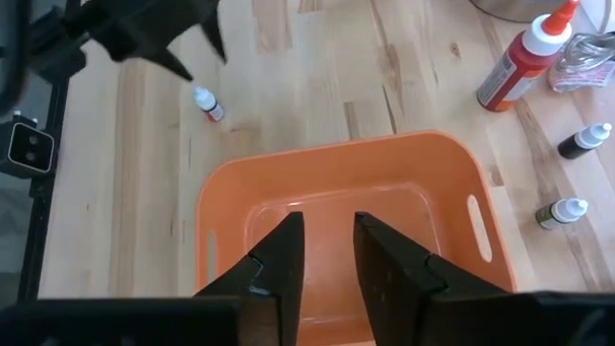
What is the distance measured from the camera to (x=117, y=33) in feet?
0.72

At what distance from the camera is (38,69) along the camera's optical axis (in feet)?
0.67

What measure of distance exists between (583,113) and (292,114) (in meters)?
0.28

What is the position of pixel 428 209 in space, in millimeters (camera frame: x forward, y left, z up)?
(298, -109, -33)

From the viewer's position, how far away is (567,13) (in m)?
0.23

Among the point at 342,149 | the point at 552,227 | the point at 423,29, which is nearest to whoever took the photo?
the point at 342,149

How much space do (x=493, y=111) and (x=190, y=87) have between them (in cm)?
32.1

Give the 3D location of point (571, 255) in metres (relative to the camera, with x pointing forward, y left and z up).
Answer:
(0.279, -0.223, -0.069)

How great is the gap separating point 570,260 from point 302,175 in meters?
0.24

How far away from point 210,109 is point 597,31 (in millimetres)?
409

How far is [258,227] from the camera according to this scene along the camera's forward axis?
0.31 meters

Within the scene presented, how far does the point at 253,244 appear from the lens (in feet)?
1.00

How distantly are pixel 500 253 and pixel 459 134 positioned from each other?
5.60 inches

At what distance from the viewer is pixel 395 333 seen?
0.08m

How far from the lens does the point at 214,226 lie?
258 millimetres

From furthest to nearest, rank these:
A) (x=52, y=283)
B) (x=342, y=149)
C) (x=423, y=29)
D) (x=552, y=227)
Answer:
(x=423, y=29) → (x=52, y=283) → (x=552, y=227) → (x=342, y=149)

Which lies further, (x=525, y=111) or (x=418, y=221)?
(x=525, y=111)

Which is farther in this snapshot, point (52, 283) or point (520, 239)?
point (52, 283)

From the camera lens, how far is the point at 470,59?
350 mm

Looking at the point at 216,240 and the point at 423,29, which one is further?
the point at 423,29

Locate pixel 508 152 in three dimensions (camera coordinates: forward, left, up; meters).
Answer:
(0.313, -0.190, 0.019)

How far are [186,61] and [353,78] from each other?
19.6 cm

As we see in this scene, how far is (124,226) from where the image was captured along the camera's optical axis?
326 mm
